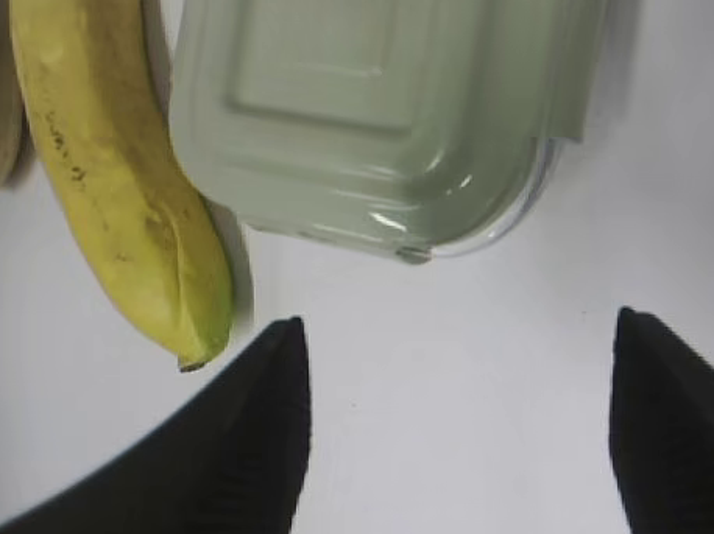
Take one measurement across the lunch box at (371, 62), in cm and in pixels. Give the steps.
Actual size ≈ 10.8 cm
Opposite edges: (175, 62), (596, 62)
Size in pixels = 596 − 175 = 421 px
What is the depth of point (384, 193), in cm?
16.8
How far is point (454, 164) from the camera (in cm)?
16.2
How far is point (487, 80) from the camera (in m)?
0.161
